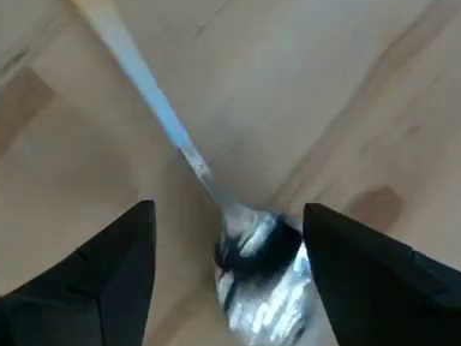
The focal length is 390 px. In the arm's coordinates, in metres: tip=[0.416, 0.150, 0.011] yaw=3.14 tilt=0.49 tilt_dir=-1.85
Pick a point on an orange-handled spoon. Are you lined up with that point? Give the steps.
Orange-handled spoon: pixel (258, 261)
Spot straight below the gripper: (232, 215)
Error right in the picture ~ 0.008 m
Error up in the picture ~ -0.014 m
Picture right, in the arm's axes = (cos(yaw), sin(yaw)) = (cos(3.14), sin(3.14)) = (-1.000, 0.002)
Picture up, in the arm's axes = (-sin(yaw), cos(yaw)) = (-0.002, -1.000)
Move = error right * picture right + error up * picture up = 0.008 * (-1.000, 0.002) + (-0.014) * (-0.002, -1.000) = (-0.008, 0.014) m
Target = tip + move = (0.416, 0.150) + (-0.008, 0.014) = (0.408, 0.164) m
Length of the move = sqrt((-0.008)**2 + 0.014**2) = 0.016 m
Lined up (within 0.02 m)? 0.016 < 0.02, so yes
